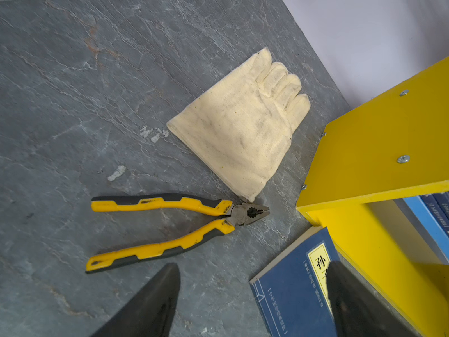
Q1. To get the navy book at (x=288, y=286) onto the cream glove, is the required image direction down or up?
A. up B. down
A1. A. up

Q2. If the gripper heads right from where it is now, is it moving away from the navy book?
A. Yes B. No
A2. B. No

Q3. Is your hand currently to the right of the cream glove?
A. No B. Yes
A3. B. Yes

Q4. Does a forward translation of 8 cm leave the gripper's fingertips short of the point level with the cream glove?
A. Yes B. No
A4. A. Yes

